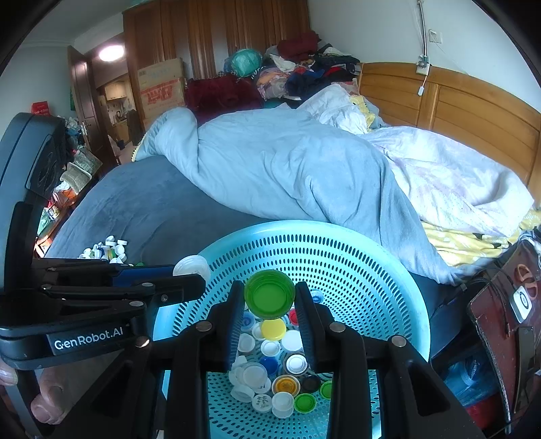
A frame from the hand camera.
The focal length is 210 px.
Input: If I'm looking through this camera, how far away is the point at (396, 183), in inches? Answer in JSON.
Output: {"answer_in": 16.9}
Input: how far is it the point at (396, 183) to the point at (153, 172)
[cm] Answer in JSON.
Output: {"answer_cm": 108.8}
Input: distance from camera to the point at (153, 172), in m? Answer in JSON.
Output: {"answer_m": 0.962}
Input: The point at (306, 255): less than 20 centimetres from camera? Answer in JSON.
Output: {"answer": false}
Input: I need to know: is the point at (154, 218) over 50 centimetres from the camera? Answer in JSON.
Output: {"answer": true}
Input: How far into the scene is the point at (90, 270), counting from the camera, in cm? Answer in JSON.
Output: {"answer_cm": 11.1}
